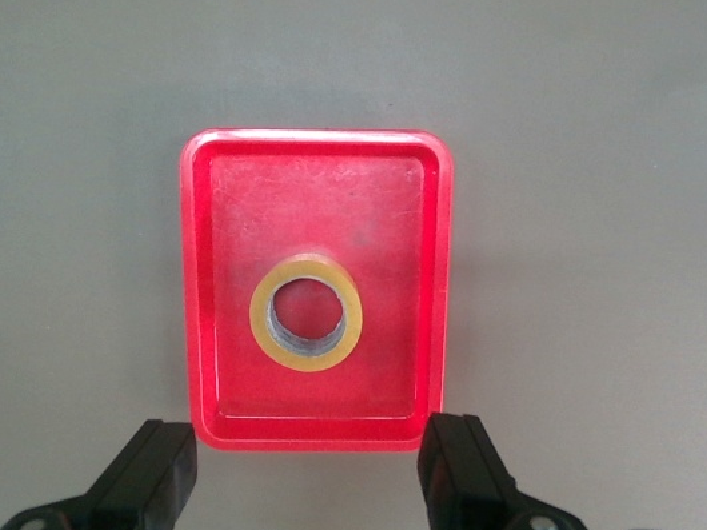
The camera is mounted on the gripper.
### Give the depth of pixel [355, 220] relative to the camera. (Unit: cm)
53.6

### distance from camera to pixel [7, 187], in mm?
522

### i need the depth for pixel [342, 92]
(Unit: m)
0.514

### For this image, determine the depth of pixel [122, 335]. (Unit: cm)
55.2

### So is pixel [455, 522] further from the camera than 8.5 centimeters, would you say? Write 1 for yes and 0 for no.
1

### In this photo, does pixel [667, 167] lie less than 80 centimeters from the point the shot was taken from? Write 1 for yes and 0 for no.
1

